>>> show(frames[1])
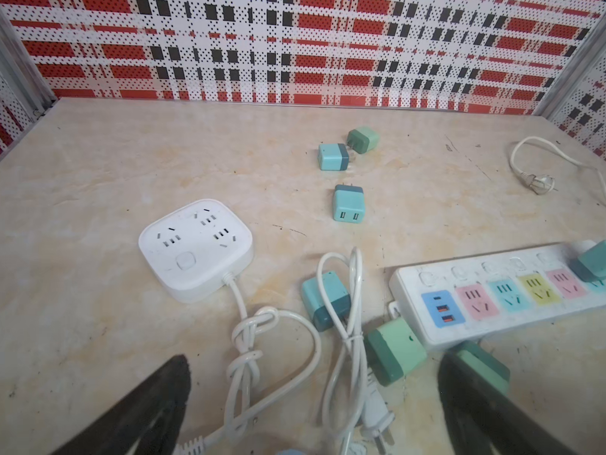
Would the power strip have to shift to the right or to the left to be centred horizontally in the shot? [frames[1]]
left
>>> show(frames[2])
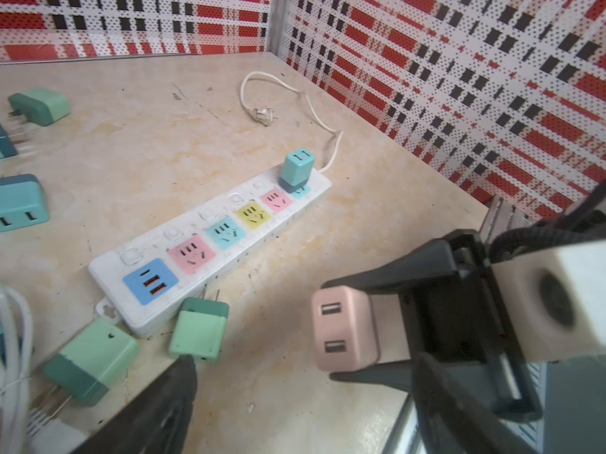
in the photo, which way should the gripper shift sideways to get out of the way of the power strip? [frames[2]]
right
